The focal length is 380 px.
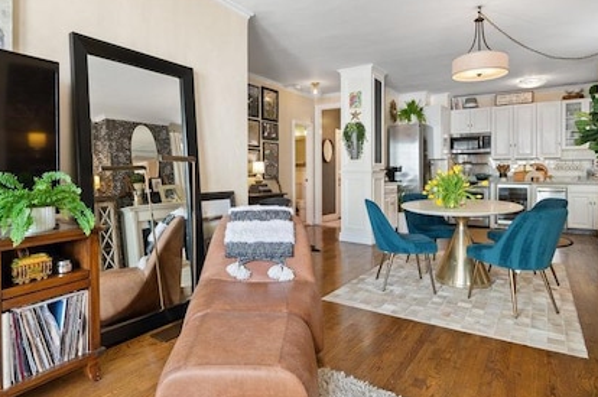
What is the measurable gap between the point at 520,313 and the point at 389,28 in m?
2.98

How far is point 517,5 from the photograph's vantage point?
3.53 m

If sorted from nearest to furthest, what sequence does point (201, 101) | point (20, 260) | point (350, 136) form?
1. point (20, 260)
2. point (201, 101)
3. point (350, 136)

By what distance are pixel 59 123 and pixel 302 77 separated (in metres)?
4.50

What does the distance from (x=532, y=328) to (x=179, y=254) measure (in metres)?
2.49

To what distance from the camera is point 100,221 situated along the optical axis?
7.67ft

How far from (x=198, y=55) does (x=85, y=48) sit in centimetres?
104

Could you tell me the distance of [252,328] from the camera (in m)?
1.67

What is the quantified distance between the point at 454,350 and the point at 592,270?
111 inches

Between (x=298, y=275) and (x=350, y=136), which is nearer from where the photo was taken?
(x=298, y=275)

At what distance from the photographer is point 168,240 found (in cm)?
267

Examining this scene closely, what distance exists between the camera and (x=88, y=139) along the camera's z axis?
87.6 inches

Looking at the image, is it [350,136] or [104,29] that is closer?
[104,29]

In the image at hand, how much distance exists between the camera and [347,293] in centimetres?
336

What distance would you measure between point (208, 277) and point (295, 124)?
500cm

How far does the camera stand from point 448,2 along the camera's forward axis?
3.45m

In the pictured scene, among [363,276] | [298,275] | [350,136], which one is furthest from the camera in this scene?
[350,136]

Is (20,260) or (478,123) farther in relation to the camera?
(478,123)

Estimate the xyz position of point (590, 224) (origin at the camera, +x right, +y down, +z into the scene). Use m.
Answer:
(4.57, 0.39, 6.28)

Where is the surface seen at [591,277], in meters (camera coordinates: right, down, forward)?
(2.85, 0.77, 3.93)

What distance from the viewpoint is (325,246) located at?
542cm

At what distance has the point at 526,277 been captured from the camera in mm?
3874

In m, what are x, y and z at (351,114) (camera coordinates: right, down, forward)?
(0.76, -1.25, 5.60)
